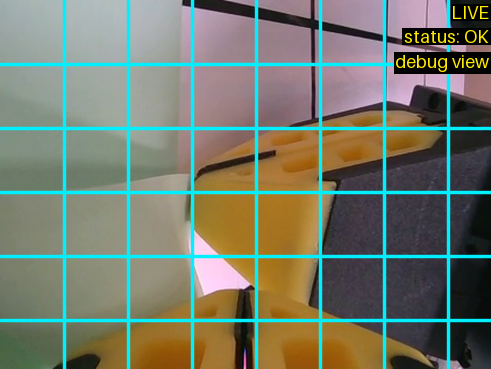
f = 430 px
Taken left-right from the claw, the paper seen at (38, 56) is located 4 centimetres to the left.
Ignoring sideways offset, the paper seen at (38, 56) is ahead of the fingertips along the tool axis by 2 centimetres.
